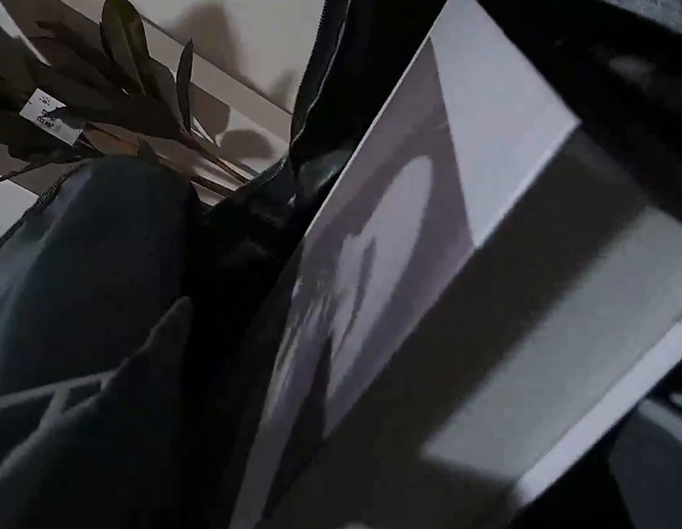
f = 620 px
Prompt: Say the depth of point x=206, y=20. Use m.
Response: 1.53

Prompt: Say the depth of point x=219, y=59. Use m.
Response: 1.59

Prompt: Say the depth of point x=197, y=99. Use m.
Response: 1.46

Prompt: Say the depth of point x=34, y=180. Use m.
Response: 1.57

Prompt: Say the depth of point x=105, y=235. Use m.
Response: 0.22

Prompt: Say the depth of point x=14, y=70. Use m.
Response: 1.30

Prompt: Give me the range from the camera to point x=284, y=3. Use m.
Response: 1.52

